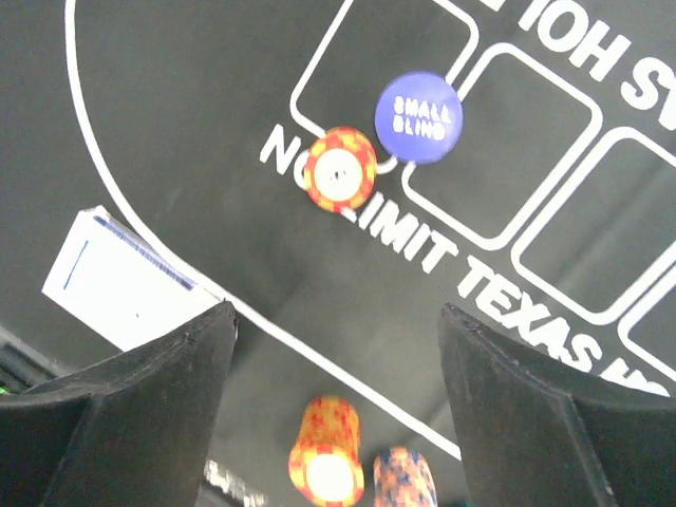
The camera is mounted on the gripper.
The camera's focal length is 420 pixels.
1. Please report the left/right offset of the small-blind button at (419, 117) from the gripper.
5 cm to the right.
2. how far ahead of the gripper tips is the small-blind button at (419, 117) along its axis
13 cm.
